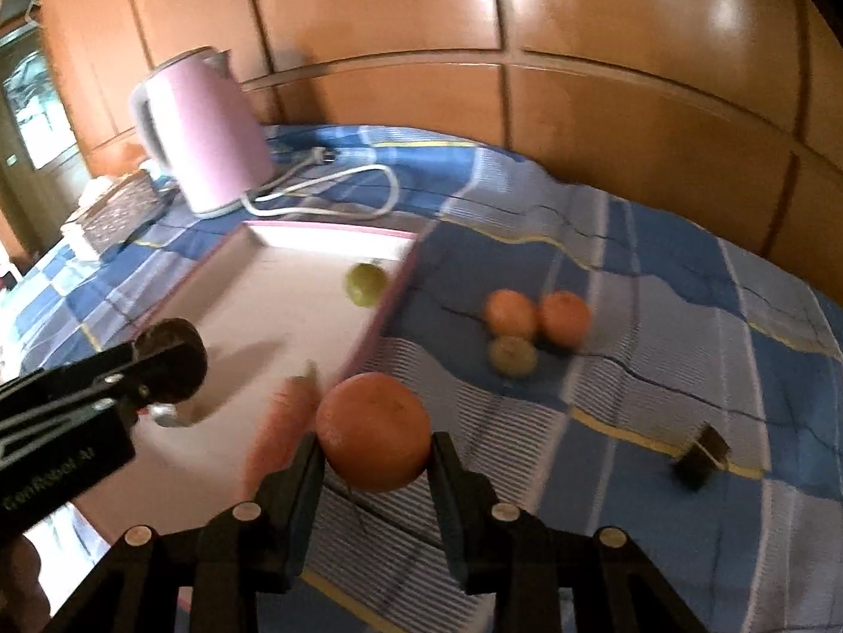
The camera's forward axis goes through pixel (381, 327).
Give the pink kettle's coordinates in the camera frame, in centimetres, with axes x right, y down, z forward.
[-22.8, -28.1, 37.9]

